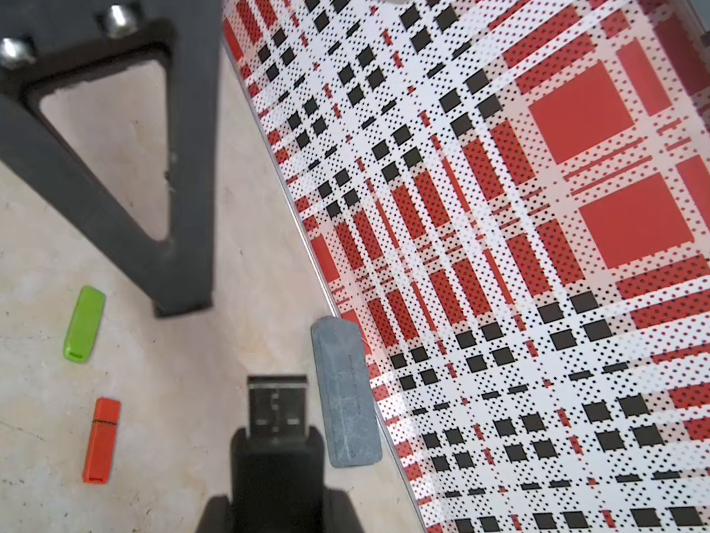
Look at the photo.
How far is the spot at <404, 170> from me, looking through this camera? 23.6 in.
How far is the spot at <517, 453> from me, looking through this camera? 23.1 in.
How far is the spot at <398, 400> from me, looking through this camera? 25.7 in.
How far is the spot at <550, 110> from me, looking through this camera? 20.3 in.
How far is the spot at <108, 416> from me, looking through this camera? 11.9 in.
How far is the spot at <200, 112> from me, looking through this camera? 3.9 in.
